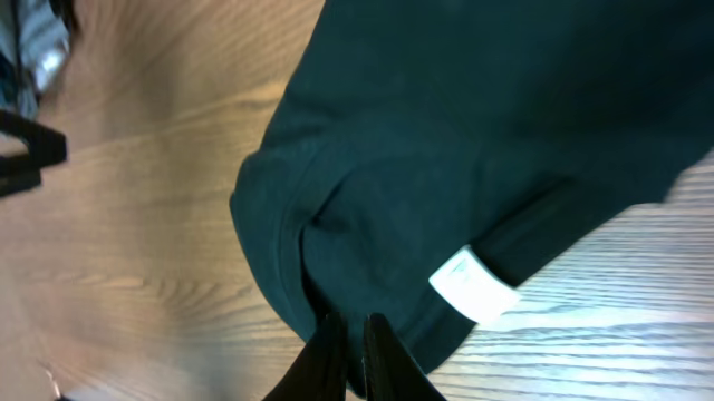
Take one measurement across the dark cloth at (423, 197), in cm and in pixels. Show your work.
Real size ≈ 23.7 cm
Edges: (232, 197), (663, 197)
Size in pixels = 663 − 232 = 431 px
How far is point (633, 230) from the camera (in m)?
0.17
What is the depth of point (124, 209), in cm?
41.0
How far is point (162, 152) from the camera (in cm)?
34.7
